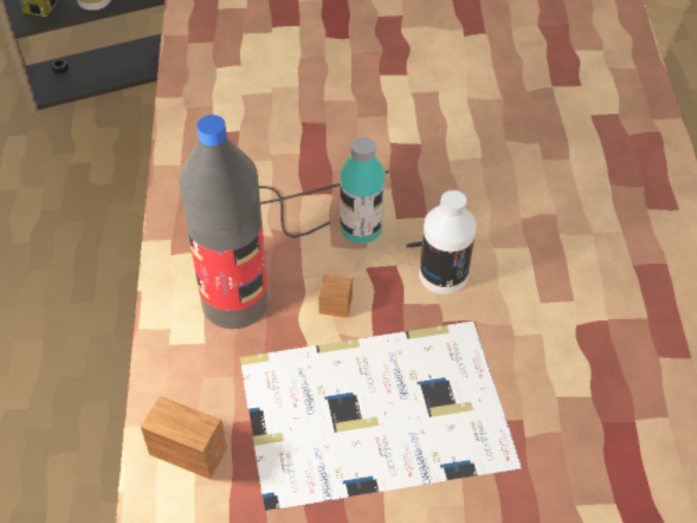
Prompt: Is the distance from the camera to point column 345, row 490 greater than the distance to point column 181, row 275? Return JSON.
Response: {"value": false}

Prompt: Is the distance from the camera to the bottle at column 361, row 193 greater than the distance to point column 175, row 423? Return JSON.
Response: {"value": true}

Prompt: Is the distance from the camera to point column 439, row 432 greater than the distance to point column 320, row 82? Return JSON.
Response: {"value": false}

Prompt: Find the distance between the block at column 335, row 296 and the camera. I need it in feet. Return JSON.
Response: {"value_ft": 4.2}

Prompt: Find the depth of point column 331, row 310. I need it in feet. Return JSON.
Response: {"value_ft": 4.3}

